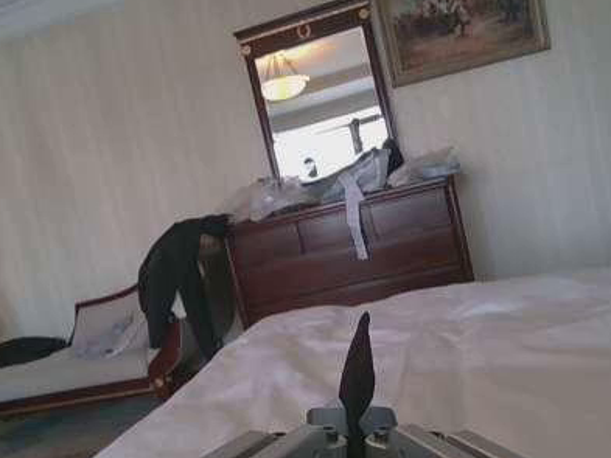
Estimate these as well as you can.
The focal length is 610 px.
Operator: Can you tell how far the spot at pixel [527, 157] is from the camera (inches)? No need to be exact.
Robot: 125 inches from the camera.
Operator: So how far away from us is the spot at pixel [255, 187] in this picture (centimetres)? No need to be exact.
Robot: Around 311 centimetres.
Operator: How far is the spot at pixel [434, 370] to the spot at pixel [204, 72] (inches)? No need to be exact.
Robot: Best guess: 118 inches.
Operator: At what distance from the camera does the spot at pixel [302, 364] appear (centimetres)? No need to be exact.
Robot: Close to 102 centimetres.
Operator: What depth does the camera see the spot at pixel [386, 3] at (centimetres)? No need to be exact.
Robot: Around 327 centimetres.
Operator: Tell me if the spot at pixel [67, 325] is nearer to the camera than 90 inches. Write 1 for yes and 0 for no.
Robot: 0
